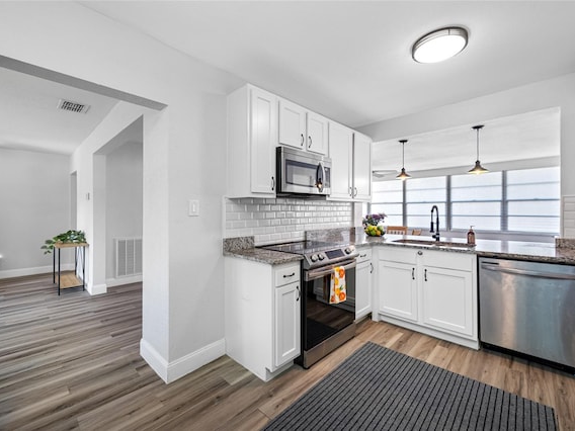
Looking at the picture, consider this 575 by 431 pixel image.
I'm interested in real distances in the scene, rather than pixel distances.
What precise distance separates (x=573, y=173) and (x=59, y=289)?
6.58 m

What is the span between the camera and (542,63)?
2.24 metres

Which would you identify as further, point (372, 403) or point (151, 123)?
point (151, 123)

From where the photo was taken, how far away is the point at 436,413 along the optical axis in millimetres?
1678

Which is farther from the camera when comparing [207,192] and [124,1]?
[207,192]

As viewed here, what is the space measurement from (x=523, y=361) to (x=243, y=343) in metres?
2.41

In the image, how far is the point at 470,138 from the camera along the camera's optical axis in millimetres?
4479

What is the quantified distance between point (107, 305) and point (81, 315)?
1.17 feet

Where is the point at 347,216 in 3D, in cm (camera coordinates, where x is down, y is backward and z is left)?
(1, -403, -94)

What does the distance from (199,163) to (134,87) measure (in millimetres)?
693

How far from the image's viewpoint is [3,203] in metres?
5.12

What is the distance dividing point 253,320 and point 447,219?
776cm

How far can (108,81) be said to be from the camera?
1.78 meters

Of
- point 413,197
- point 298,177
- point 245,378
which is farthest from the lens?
point 413,197

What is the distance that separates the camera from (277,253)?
2238mm

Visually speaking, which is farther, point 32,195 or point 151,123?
point 32,195

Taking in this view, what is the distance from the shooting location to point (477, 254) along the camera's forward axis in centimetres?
237

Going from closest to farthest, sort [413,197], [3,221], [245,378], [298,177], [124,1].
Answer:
1. [124,1]
2. [245,378]
3. [298,177]
4. [3,221]
5. [413,197]

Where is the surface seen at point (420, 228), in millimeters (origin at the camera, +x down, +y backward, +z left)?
(410, -8469, -4355)

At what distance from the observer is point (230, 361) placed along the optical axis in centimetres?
230

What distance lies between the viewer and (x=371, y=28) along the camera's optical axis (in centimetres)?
186

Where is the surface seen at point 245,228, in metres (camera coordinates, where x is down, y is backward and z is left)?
(0.12, -2.58, 0.41)

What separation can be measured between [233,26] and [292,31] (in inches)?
16.5
